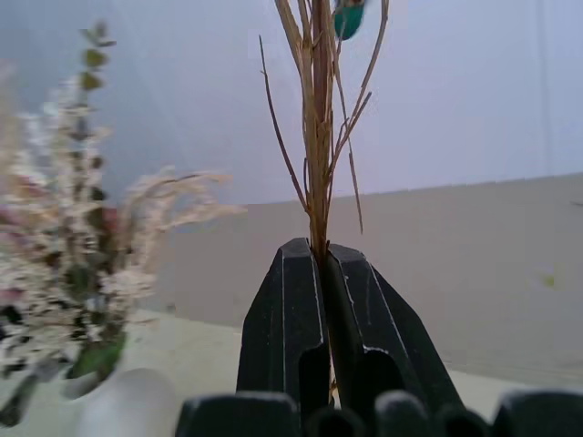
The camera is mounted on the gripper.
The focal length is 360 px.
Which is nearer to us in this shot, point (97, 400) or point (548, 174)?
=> Point (97, 400).
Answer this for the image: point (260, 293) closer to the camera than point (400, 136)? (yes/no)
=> Yes.
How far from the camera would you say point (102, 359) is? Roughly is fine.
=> 0.25 metres.
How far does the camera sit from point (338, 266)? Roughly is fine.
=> 0.08 metres.
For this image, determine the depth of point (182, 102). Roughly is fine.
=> 0.84 metres.
